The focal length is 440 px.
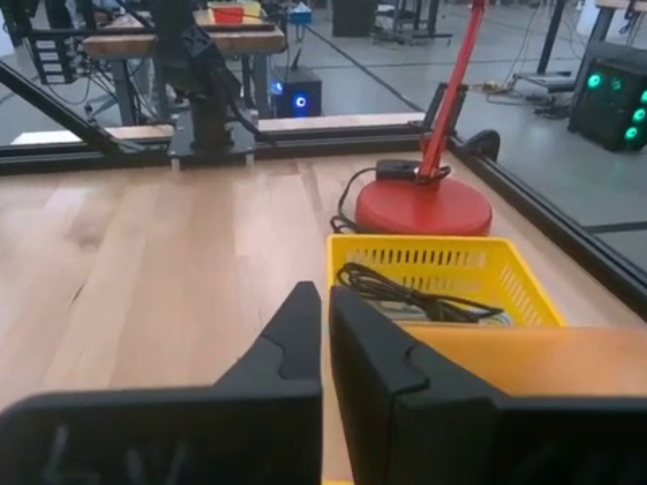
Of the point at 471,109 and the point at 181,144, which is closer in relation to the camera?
the point at 181,144

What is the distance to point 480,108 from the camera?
12.296 ft

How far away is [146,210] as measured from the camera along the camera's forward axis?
517 millimetres

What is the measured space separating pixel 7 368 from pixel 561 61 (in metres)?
4.743

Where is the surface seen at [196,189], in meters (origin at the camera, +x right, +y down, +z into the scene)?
(-0.168, -0.070, 0.566)

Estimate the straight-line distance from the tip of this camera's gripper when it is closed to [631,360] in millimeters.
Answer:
252

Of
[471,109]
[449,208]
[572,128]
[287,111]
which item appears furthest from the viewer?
[471,109]

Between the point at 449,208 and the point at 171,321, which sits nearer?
the point at 171,321

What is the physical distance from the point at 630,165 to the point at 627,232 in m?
0.926

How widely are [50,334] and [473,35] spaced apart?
52.7 centimetres

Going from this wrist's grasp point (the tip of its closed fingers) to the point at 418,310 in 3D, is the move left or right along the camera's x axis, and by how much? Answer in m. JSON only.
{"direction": "right", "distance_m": 0.071}

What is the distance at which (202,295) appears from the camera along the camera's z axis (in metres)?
0.388

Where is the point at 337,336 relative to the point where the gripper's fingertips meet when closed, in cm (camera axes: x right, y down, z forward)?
(0.0, 0.1, -2.0)

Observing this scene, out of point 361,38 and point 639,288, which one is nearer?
point 639,288

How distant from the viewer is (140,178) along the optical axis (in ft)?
1.936

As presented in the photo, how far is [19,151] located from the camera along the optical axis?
2.006ft

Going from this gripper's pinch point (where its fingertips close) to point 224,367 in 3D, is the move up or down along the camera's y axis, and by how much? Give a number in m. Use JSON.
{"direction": "down", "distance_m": 0.074}

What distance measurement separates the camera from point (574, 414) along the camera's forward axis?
0.122 feet

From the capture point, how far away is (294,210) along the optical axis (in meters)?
0.527

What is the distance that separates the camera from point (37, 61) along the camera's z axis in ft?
5.648

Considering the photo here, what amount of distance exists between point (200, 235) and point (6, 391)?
0.232 metres

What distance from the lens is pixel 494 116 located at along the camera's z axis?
3.549 metres

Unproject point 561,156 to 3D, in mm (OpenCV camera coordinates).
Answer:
(1508, -545, 2889)

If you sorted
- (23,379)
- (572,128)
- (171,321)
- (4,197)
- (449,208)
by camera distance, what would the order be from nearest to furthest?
(23,379)
(171,321)
(449,208)
(4,197)
(572,128)

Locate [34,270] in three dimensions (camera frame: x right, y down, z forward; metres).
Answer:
(-0.284, 0.027, 0.408)

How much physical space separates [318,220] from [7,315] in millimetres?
318

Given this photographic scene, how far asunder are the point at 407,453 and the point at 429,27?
233.71 inches
